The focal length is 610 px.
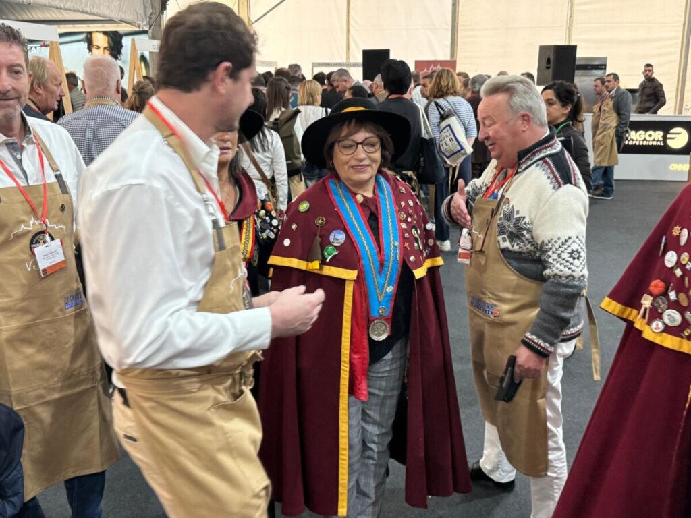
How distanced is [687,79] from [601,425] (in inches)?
561

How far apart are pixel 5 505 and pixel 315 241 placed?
116 centimetres

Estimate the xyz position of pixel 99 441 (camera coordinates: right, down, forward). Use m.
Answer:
(-0.85, 0.63, 2.11)

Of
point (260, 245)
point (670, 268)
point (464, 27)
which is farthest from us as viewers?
point (464, 27)

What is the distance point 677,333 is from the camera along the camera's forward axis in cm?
157

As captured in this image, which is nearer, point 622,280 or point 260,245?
point 622,280

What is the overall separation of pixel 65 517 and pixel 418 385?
1558mm

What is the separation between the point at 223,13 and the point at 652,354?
54.3 inches

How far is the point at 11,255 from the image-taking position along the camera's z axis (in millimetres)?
1813

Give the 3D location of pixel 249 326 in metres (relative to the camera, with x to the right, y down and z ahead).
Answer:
(-0.20, 0.14, 1.25)

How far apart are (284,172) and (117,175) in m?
3.06

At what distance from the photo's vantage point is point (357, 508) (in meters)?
2.22

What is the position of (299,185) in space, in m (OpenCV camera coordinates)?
(-0.41, -0.65, 5.42)

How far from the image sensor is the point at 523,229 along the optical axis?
198 cm

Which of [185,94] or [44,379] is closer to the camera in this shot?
[185,94]

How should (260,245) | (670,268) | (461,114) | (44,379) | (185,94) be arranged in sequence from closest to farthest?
(185,94) < (670,268) < (44,379) < (260,245) < (461,114)

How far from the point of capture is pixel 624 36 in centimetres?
1364

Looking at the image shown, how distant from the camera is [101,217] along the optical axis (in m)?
1.13

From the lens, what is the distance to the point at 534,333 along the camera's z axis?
1.92 metres

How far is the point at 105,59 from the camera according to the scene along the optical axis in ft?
11.1

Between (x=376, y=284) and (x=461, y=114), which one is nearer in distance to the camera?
(x=376, y=284)

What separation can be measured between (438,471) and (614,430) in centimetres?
71

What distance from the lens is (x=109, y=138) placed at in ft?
9.89
